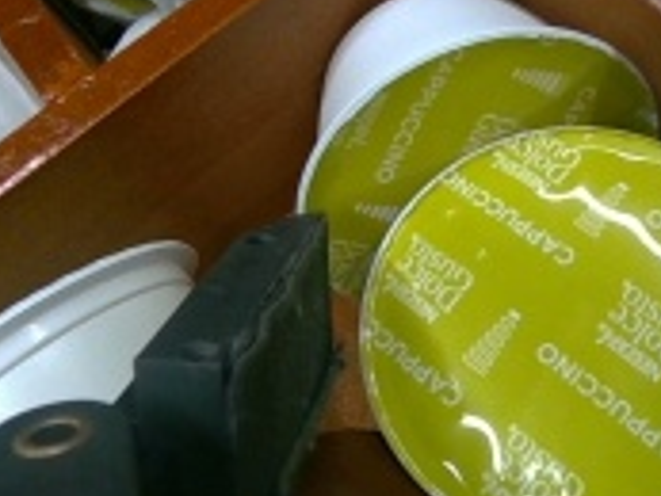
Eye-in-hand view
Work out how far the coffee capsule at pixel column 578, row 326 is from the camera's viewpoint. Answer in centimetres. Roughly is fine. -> 8 centimetres, roughly.
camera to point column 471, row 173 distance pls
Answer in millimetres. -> About 88 millimetres from the camera.
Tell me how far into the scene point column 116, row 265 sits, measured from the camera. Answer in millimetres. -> Around 114 millimetres.
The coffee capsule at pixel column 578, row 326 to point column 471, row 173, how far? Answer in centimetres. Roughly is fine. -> About 2 centimetres.
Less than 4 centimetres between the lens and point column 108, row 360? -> no
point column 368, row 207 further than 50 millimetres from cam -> yes
